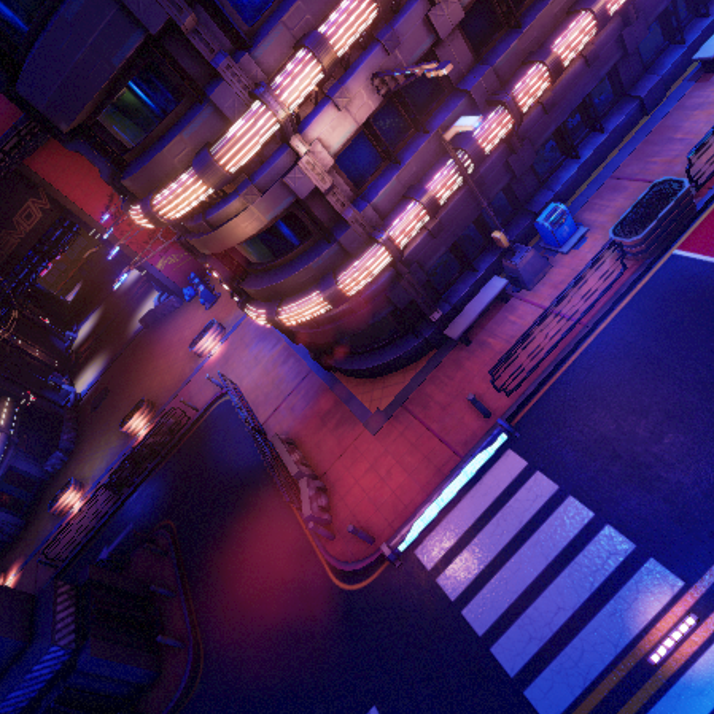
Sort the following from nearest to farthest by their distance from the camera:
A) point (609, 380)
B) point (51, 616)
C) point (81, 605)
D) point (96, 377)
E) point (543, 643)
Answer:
point (543, 643)
point (609, 380)
point (51, 616)
point (81, 605)
point (96, 377)

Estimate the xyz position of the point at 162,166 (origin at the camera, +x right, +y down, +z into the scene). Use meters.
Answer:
(-4.86, -4.74, 12.62)

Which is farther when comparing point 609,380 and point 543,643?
point 609,380

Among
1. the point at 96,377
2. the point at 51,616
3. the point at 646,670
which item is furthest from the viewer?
the point at 96,377

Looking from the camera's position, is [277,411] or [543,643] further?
[277,411]

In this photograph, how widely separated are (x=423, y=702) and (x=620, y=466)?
6.96 meters

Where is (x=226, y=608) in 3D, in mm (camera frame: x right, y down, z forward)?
(-4437, 8501, 16714)

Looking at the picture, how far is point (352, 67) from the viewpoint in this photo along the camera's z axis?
511 inches

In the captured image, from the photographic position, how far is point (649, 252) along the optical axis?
561 inches

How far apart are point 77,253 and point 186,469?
69212 mm

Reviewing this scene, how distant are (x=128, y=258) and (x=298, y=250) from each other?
25808 mm

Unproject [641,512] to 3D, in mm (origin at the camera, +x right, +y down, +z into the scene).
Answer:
(6007, 3324, 10990)

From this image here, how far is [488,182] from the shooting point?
15994mm

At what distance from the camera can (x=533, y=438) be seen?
44.4 ft

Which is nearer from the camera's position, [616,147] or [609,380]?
[609,380]

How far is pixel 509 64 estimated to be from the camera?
1480cm

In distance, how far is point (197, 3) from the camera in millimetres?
11279

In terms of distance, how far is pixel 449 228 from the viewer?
1598 cm

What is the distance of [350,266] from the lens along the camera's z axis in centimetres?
1452

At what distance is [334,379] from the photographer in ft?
65.6

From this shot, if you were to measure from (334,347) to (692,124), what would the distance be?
13307mm

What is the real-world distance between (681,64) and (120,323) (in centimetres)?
4177

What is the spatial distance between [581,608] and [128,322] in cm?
4116
